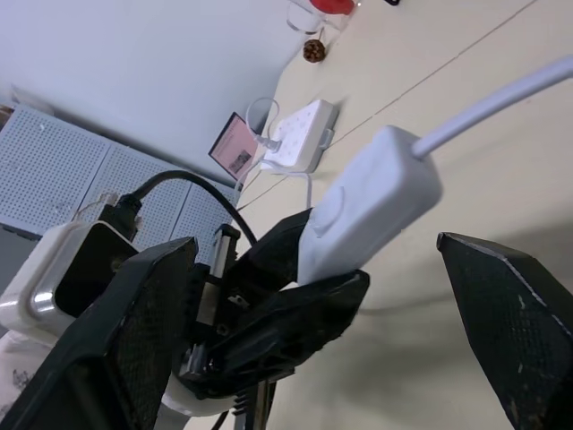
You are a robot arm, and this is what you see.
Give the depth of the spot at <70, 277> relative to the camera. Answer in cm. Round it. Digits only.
13
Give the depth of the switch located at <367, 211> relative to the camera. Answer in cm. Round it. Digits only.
8
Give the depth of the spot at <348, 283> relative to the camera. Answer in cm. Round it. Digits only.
10
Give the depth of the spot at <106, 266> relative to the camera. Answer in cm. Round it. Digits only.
14
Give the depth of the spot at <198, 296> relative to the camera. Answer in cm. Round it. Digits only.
15
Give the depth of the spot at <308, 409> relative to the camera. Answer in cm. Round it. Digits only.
25
